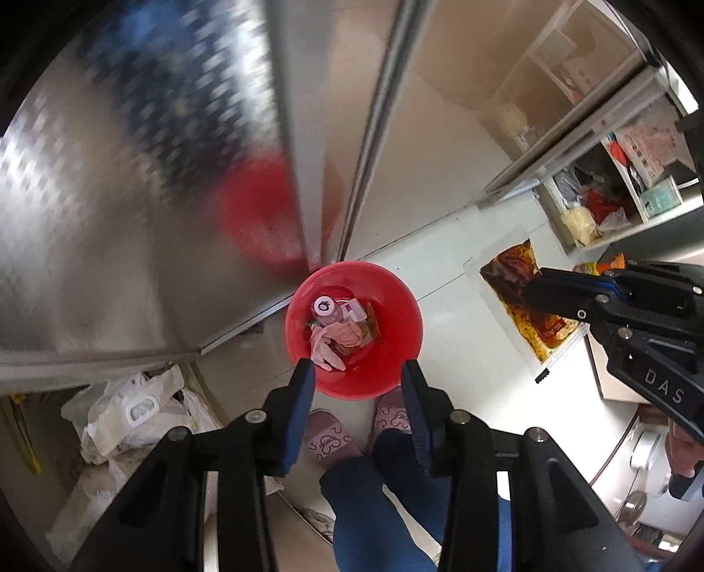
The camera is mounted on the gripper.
Query: Which of the surface at 578,235 and the surface at 316,424 is at the greater distance from the camera?
(1) the surface at 316,424
(2) the surface at 578,235
Result: 2
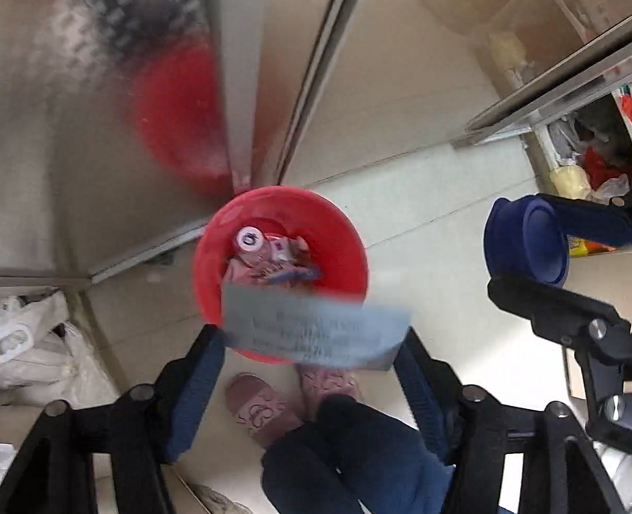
Query: Which of the surface at 456,50 and the surface at 306,161 is at the greater distance from the camera?
(1) the surface at 456,50
(2) the surface at 306,161
Result: 2
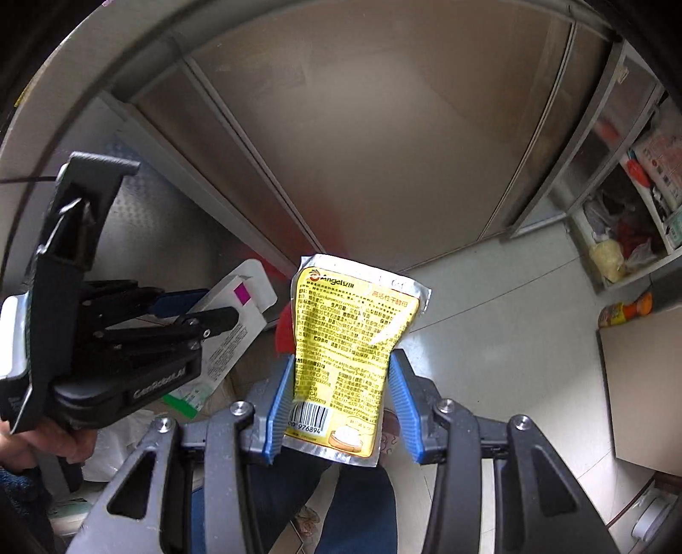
Query: Which of the surface at 482,203 and the surface at 486,294 is at the greater distance from the camera?
(1) the surface at 486,294
(2) the surface at 482,203
Result: 1
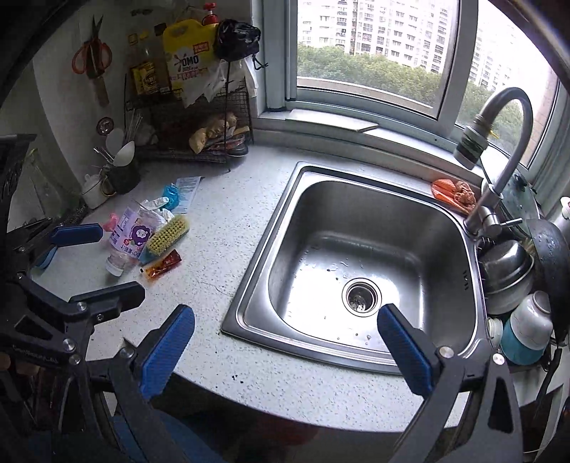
Query: Which of the surface at 159,215 and the surface at 448,168 is at the greater distance from the camera?
(1) the surface at 159,215
(2) the surface at 448,168
Result: 2
